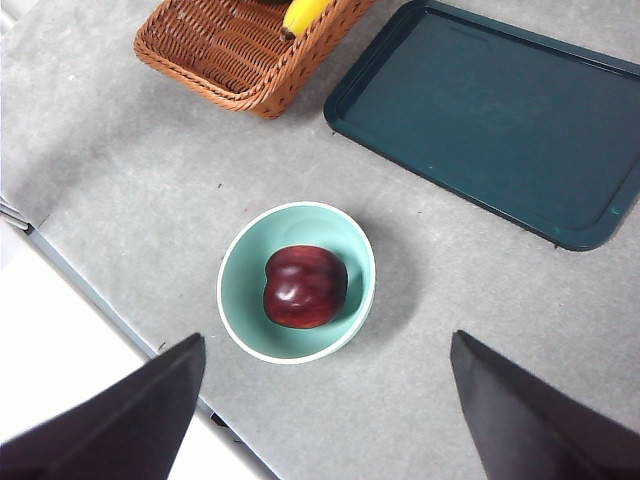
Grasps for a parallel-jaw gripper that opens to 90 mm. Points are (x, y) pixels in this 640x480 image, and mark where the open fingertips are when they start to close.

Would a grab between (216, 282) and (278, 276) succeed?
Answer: Yes

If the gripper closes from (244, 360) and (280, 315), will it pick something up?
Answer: Yes

